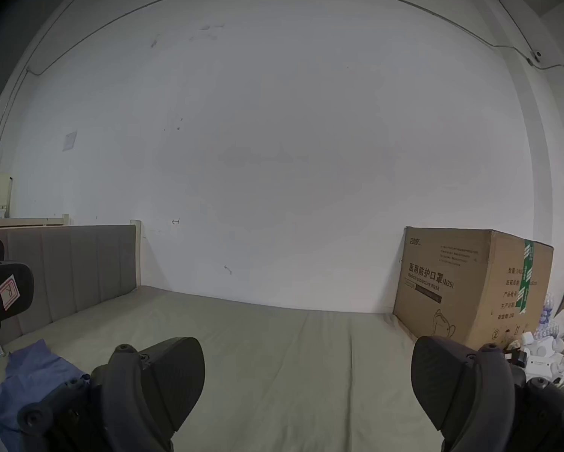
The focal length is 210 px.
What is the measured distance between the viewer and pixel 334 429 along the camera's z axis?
0.302 metres

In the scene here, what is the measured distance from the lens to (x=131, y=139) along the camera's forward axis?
113.5 centimetres

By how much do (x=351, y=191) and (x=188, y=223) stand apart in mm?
875

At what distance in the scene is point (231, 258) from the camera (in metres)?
1.082

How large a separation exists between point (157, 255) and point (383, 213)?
127.8cm

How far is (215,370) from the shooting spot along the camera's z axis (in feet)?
1.601

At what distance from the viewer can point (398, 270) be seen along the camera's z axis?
102.3 cm

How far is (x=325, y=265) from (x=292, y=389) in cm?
67.7

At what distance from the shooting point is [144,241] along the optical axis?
3.675 feet

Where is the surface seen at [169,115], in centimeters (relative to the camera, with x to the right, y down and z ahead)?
(-70.9, -68.6, 111.5)

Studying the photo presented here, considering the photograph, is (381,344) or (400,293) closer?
(381,344)

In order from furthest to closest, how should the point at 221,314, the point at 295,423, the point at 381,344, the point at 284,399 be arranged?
the point at 221,314 > the point at 381,344 > the point at 284,399 > the point at 295,423

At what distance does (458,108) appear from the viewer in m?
0.960

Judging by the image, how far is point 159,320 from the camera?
71.9 centimetres

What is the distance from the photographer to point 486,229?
45.3 centimetres

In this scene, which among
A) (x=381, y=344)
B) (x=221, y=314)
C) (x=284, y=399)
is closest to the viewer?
(x=284, y=399)

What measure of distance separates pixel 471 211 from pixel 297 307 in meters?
1.208

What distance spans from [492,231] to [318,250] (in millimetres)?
772

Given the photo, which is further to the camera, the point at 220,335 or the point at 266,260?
the point at 266,260

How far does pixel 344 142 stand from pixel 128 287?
1.406 metres

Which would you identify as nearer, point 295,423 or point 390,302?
point 295,423

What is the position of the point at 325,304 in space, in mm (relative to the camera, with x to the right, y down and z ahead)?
(221, 404, 1045)

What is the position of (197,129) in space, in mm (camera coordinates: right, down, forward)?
(-486, -548, 1099)
